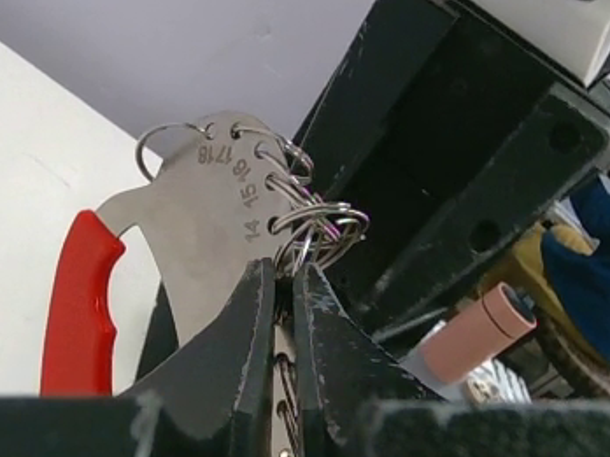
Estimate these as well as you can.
Q: is the camera less than 8 cm away from the spot at pixel (596,161)
Answer yes or no.
A: no
Q: is the camera less than 140 cm away from the spot at pixel (18,65)
Answer yes or no.
A: yes
Q: is the camera less than 100 cm away from the spot at pixel (137,84)
Answer yes or no.
A: yes
Q: is the camera less than 40 cm away from the spot at pixel (493,396)
Answer yes or no.
A: no
Q: is the camera less than 4 cm away from the spot at pixel (246,398)
Answer yes or no.
A: no
Q: is the camera less than 5.7 cm away from the spot at pixel (375,363)
Answer yes or no.
A: no
